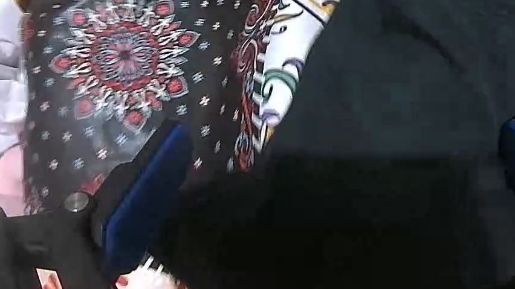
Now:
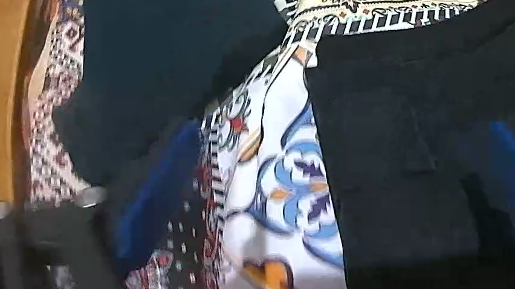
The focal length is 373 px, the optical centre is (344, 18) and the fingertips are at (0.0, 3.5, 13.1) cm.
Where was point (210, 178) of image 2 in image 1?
out of view
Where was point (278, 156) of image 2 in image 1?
out of view
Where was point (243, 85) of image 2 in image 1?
out of view
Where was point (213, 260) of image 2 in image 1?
[259, 24]
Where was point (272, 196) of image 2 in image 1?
out of view
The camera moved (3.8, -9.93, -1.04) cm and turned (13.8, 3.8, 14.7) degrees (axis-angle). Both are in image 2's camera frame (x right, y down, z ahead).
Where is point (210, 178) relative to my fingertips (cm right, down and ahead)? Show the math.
Same point in image 1: out of view, so can't triangulate
Depth ~ 24.1 cm
Right of the camera ~ -9.8 cm
Down from the camera ~ 11.7 cm
Offset = (right, down, depth) - fingertips = (-9.8, 11.7, 24.1) - (0.0, 3.5, 13.1) = (-9.8, 8.2, 11.0) cm
Between the fingers? no
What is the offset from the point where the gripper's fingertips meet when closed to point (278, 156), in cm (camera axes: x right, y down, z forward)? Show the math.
Same point in image 1: out of view, so can't triangulate
Depth ~ 20.1 cm
Right of the camera ~ -3.7 cm
Down from the camera ~ 7.9 cm
Offset = (right, down, depth) - fingertips = (-3.7, 7.9, 20.1) - (0.0, 3.5, 13.1) = (-3.7, 4.4, 7.0) cm
Between the fingers? no
